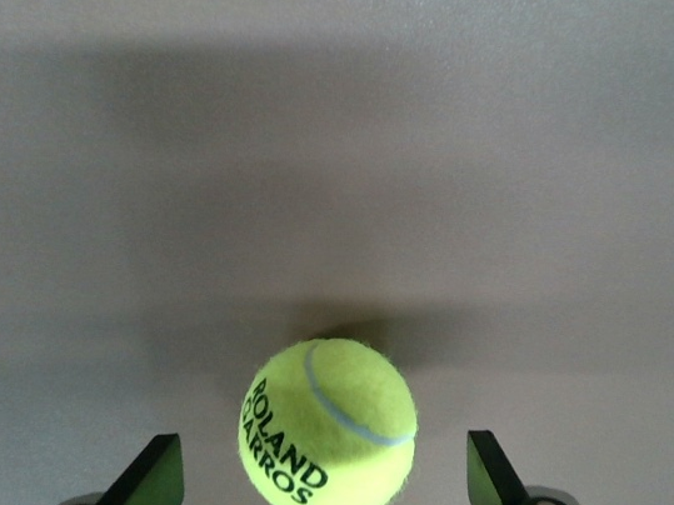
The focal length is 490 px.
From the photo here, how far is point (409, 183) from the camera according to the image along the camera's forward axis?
0.177 m

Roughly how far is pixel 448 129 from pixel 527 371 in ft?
0.374

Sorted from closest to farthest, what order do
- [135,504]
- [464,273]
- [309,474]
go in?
[135,504] < [309,474] < [464,273]

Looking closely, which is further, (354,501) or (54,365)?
(54,365)

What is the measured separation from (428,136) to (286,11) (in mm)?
62

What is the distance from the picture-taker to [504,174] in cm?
17.4

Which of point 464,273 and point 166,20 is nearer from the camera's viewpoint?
point 166,20

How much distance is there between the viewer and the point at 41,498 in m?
0.250

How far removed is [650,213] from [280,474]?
16.5cm

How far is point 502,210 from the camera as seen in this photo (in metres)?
0.180

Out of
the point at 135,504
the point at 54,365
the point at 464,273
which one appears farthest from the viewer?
the point at 54,365

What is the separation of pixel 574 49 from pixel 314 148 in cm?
9.2

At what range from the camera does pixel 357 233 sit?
18.6 cm

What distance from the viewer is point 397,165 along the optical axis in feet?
0.572

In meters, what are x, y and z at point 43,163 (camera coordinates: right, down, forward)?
(-0.106, -0.032, 0.178)

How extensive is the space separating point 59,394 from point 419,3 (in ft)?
0.723

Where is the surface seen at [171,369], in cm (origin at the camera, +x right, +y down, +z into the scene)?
(-7.3, 5.2, 21.5)

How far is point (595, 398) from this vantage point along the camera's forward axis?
0.214m

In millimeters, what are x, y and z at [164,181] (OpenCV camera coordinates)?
(-63, -26, 180)

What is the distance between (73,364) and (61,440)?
0.157 feet

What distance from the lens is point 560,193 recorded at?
0.176 meters

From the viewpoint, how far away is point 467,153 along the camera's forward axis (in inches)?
6.76

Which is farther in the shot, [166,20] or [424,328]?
[424,328]
